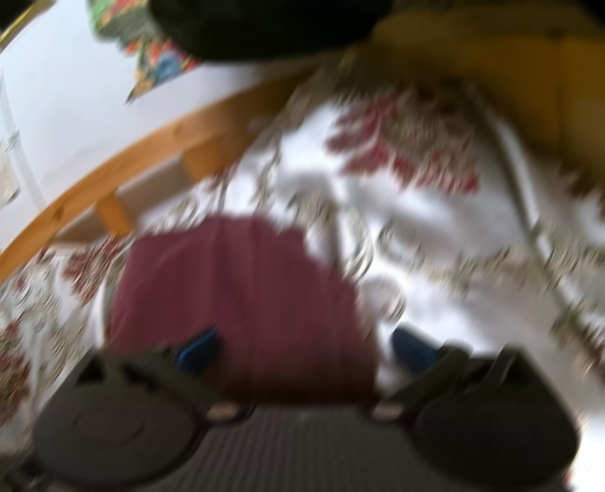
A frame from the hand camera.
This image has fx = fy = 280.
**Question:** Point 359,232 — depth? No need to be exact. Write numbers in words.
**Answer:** nineteen centimetres

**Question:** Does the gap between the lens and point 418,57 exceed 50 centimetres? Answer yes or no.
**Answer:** no

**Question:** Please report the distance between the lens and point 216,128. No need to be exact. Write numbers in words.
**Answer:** thirty-nine centimetres

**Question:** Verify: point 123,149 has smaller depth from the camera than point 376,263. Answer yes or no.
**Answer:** no

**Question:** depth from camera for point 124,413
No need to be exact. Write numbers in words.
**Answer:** five centimetres

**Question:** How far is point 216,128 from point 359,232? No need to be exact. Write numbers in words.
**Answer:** thirty-three centimetres

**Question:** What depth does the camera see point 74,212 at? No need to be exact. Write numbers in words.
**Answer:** thirty-seven centimetres

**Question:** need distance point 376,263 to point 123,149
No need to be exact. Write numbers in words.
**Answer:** forty-four centimetres

